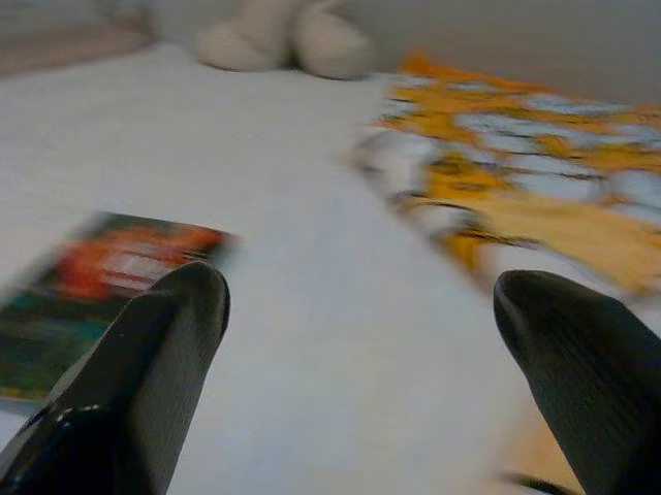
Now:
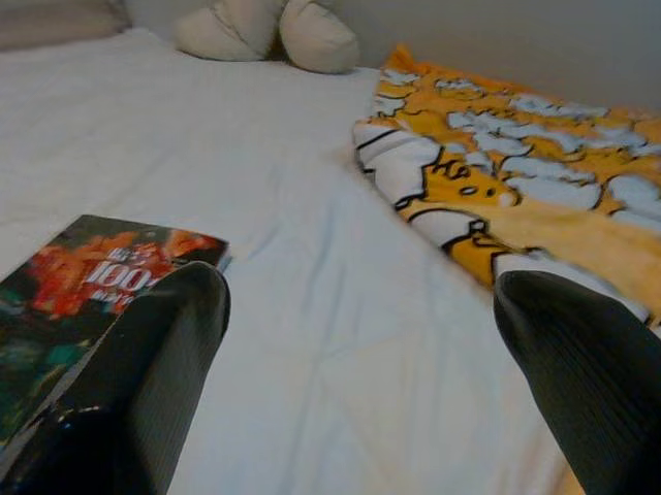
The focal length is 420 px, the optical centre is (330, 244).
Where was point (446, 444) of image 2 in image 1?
[423, 413]
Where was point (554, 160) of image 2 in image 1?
[558, 156]
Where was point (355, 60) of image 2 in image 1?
[370, 66]
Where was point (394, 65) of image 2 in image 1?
[409, 69]
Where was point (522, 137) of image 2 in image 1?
[527, 135]
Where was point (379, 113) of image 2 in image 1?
[385, 116]
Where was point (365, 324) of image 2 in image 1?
[356, 308]
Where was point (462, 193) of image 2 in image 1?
[459, 189]
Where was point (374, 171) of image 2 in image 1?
[376, 170]
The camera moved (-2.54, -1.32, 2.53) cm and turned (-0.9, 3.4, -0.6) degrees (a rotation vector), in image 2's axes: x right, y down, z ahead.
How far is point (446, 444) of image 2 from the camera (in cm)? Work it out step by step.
Match in image 1: (423, 413)
Lens distortion: small
Corrected for the turn = (423, 413) rotated by (0.9, -3.4, 0.6) degrees = (395, 404)
Shift in x = 395 - 446 = -51 px
Pixels from centre = 395 - 330 = 65 px
Depth = (focal length * move right - pixels from centre * move ahead) / shift = (420 * (-2.54) - 65 * 2.53) / (-51) = (-1066.8 - 164.45) / (-51) = -1231.25 / (-51) = 24.1 cm
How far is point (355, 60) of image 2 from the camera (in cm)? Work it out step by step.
Match in image 1: (370, 66)
Lens distortion: small
Corrected for the turn = (370, 66) rotated by (0.9, -3.4, 0.6) degrees = (347, 59)
Shift in x = 347 - 355 = -8 px, too small to triangulate
Depth by eye ≈ 102.3 cm
